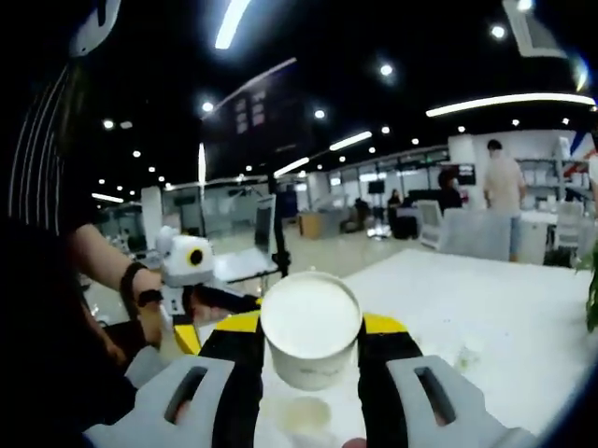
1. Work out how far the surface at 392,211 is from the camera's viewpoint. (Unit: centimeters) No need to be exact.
around 454cm
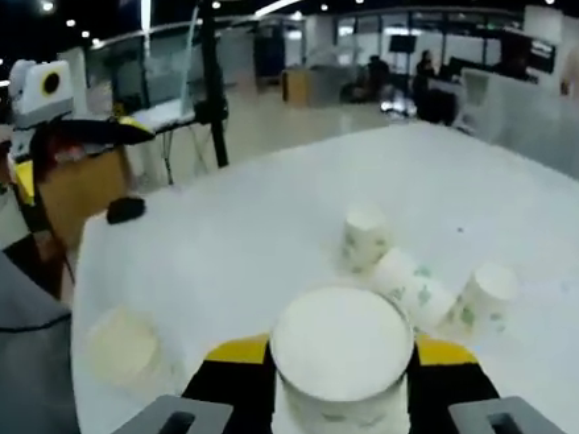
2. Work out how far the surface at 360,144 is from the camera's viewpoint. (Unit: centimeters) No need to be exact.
around 77cm
